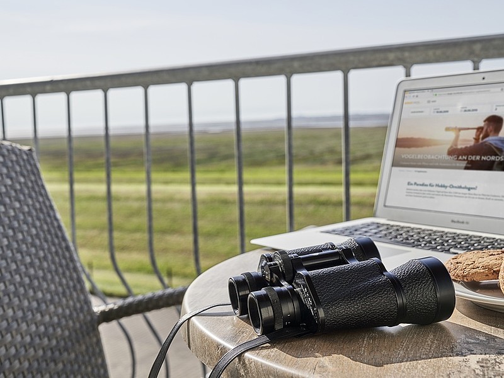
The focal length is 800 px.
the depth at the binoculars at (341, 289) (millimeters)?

605 millimetres

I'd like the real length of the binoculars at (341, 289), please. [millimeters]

170 millimetres

